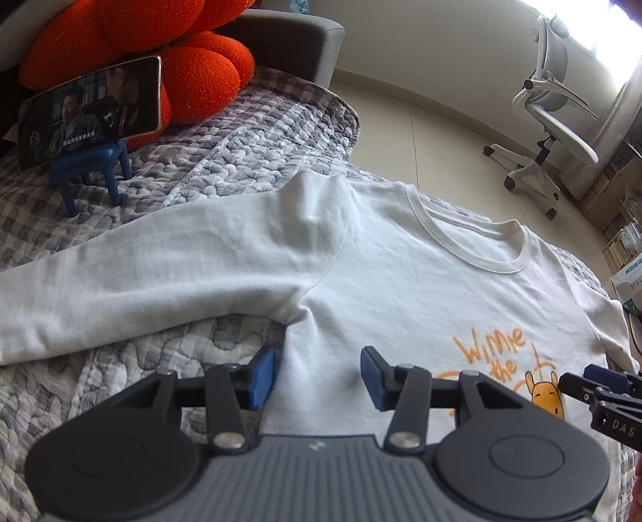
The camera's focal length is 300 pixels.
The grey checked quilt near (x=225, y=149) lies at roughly 289 millimeters from the camera.
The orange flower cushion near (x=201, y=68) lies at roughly 271 millimeters from the camera.
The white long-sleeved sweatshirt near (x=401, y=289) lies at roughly 210 millimeters from the camera.
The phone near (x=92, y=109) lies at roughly 177 millimeters from the camera.
